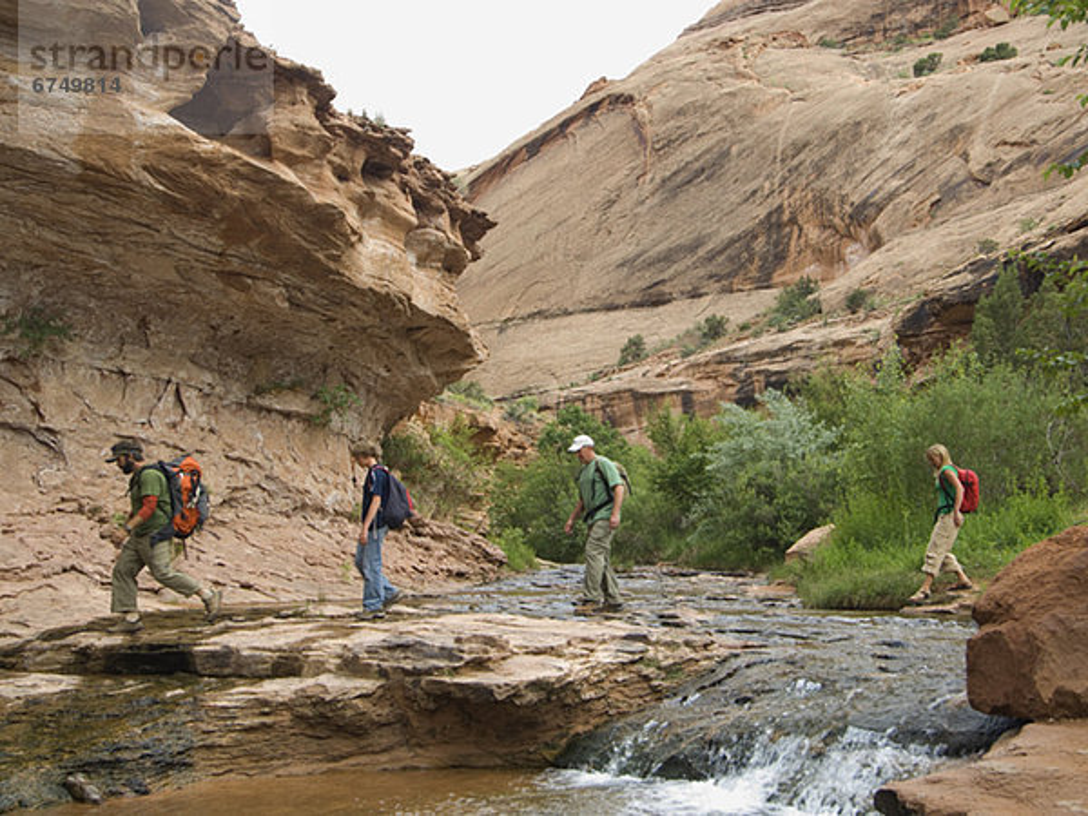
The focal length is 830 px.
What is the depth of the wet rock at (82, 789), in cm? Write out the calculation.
Endpoints: (68, 775), (98, 804)
Real size ~ 19.7 cm
Size in pixels = sqrt((98 - 68)**2 + (804 - 775)**2) = 42 px
Distance = focal length * real size / size in pixels = 830 * 19.7 / 42 = 389.3 cm
